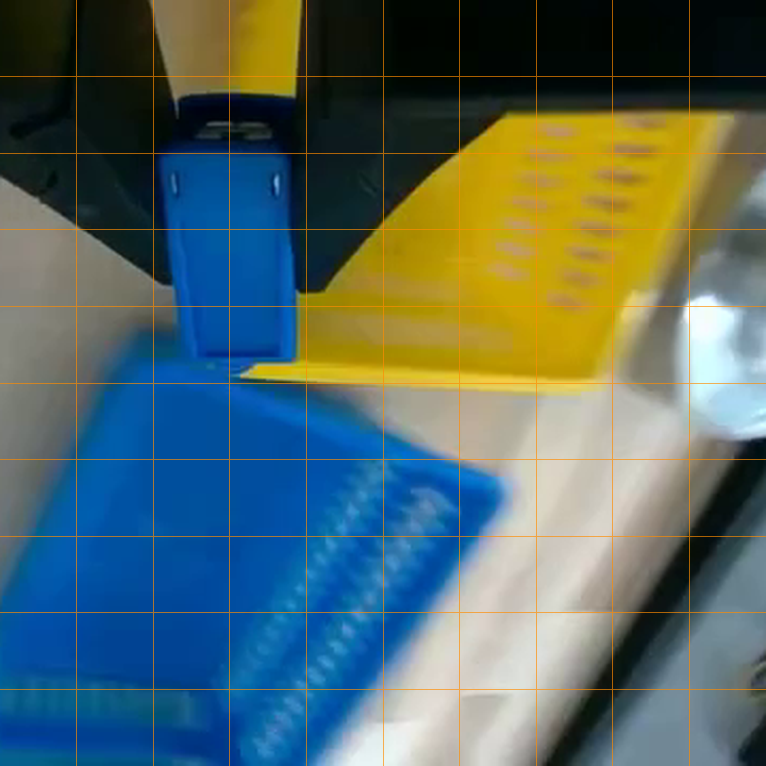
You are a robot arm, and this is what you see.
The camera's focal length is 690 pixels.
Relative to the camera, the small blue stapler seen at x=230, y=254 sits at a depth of 8.8 cm.
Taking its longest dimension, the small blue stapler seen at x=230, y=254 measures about 3.7 cm.
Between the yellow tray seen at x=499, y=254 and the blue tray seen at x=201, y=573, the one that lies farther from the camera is the blue tray.
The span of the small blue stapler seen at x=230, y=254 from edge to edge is 1.6 cm.
